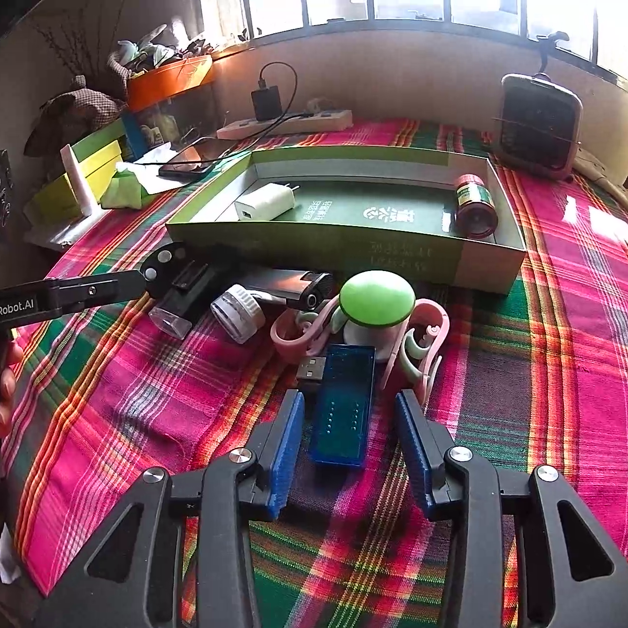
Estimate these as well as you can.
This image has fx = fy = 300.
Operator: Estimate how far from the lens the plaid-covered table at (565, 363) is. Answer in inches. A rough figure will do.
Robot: 5 inches or so.
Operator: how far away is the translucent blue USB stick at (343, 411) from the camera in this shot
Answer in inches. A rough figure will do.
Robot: It's 5 inches away.
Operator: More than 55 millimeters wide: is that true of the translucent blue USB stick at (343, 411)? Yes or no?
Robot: No.
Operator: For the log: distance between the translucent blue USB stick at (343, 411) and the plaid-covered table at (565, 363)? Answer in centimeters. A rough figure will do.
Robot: I get 13 centimeters.
